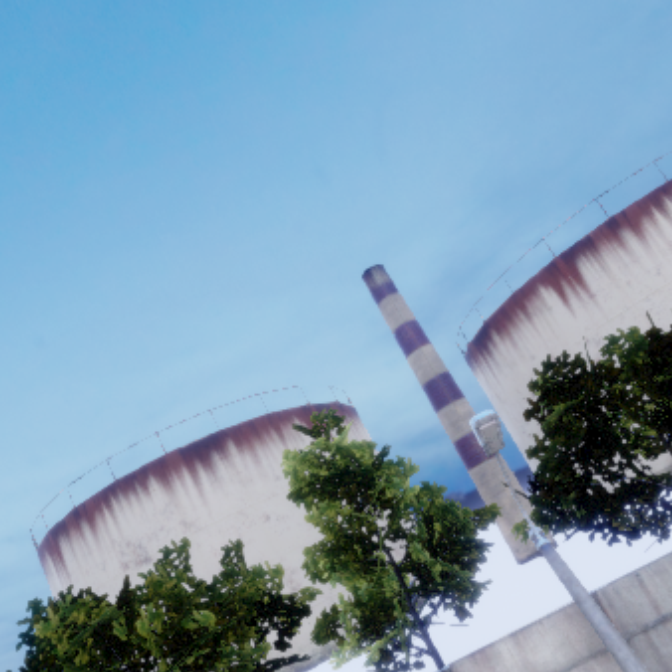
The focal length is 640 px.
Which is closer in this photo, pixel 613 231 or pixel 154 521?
pixel 154 521

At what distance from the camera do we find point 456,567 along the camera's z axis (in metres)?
15.3

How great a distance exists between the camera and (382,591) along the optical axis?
733 inches

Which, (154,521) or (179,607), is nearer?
(179,607)

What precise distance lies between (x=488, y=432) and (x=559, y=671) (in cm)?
442

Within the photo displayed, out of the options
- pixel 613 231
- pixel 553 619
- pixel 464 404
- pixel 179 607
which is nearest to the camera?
pixel 553 619

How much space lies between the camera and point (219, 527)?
7395 centimetres

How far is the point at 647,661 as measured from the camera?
1062 cm

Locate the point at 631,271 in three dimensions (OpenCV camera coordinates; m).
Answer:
(35.16, -6.70, 80.24)

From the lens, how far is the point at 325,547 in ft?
56.1

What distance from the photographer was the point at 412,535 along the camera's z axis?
17556mm

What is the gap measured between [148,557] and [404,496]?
2532 inches

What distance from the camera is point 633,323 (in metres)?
79.5

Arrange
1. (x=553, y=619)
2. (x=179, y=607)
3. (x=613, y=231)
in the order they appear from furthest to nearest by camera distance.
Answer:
(x=613, y=231), (x=179, y=607), (x=553, y=619)

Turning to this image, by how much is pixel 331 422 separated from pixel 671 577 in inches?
400

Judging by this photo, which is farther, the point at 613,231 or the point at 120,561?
the point at 613,231

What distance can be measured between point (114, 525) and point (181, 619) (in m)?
69.4

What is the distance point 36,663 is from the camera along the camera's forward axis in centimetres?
1417

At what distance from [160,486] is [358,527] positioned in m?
64.3

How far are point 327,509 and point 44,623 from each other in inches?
302

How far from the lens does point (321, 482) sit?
62.8ft

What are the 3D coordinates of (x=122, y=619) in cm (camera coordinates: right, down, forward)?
(-493, 656, 1352)

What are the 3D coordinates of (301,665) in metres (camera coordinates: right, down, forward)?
(-4.10, 38.19, 67.93)
